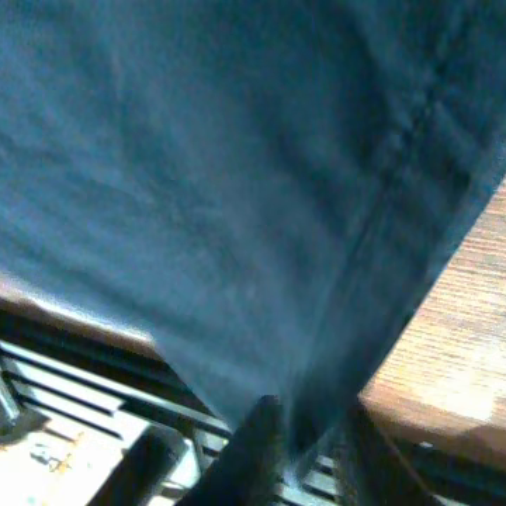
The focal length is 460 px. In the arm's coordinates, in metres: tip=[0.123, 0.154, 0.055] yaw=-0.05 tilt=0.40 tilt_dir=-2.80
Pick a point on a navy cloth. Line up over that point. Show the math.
Navy cloth: at (219, 163)
Where the gripper would land: (382, 258)
Error right in the picture ≈ -0.057 m
Error up in the picture ≈ 0.023 m
Picture right, in the arm's axes = (cos(yaw), sin(yaw)) = (cos(-0.05), sin(-0.05)) = (0.999, -0.050)
Picture up, in the arm's axes = (-sin(yaw), cos(yaw)) = (0.050, 0.999)
Move = error right × picture right + error up × picture up = -0.057 × (0.999, -0.050) + 0.023 × (0.050, 0.999) = (-0.056, 0.026) m
New position = tip + move = (0.123, 0.154) + (-0.056, 0.026) = (0.067, 0.180) m
Length of the move = √((-0.056)² + 0.026²) = 0.062 m
Lined up before the move (within 0.02 m)? 0.062 ≥ 0.02, so no
